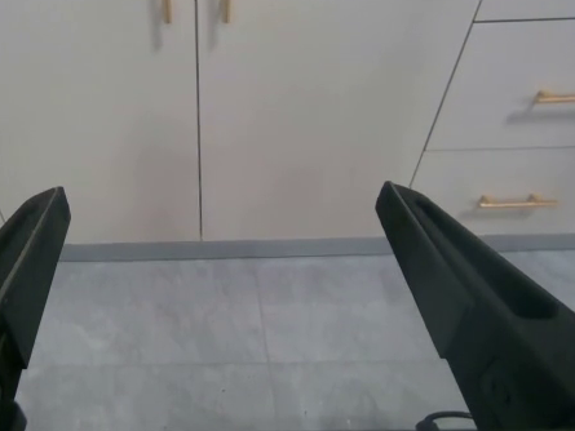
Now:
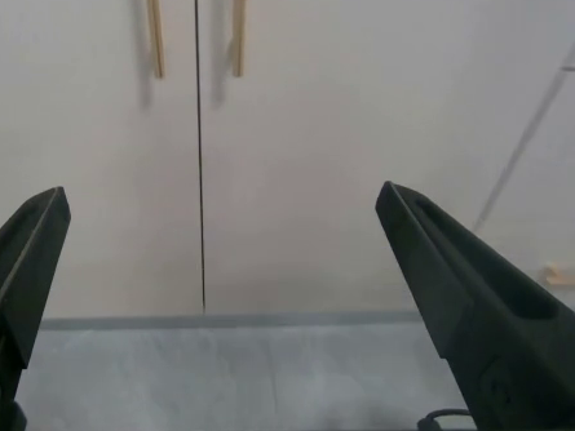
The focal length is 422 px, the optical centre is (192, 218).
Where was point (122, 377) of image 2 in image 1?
[131, 296]
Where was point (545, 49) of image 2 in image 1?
[455, 4]
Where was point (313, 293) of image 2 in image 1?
[291, 220]
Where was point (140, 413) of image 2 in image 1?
[147, 322]
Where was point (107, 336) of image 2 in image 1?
[118, 266]
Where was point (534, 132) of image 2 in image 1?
[456, 72]
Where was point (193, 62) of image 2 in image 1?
[193, 11]
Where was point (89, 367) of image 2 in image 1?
[103, 289]
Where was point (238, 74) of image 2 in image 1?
[227, 20]
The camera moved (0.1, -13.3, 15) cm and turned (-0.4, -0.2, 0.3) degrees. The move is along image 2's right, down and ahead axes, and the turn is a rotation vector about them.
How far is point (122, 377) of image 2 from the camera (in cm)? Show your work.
Same point in image 1: (131, 296)
Lens distortion: small
Corrected for the turn = (131, 296) rotated by (0.4, 0.2, -0.3) degrees = (133, 293)
Parallax in y = 293 - 377 = -84 px
Pixels from centre = 293 - 218 = 75 px
Depth = (focal length · move down - pixels from centre · move ahead) / parallax = (422 · (-13.3) - 75 · 15) / (-84) = (-5612.6 - 1125) / (-84) = -6737.6 / (-84) = 80.2 cm
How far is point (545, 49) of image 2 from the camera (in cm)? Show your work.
Same point in image 1: (455, 4)
Lens distortion: too large to triangulate
Estimated depth ≈ 44.0 cm
